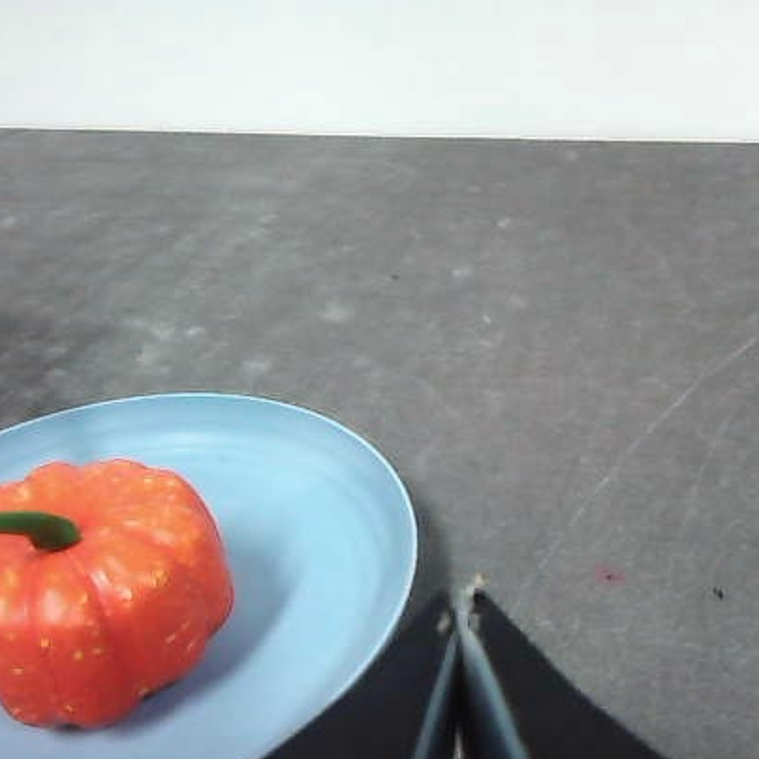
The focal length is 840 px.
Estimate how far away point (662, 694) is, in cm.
25.8
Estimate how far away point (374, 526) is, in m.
0.308
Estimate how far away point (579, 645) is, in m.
0.274
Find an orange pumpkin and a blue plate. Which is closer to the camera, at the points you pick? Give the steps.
Orange pumpkin: pixel (83, 592), depth ~ 22.4 cm
Blue plate: pixel (314, 511), depth ~ 32.3 cm
Comparison: 22.4 < 32.3
Closer to the camera: orange pumpkin
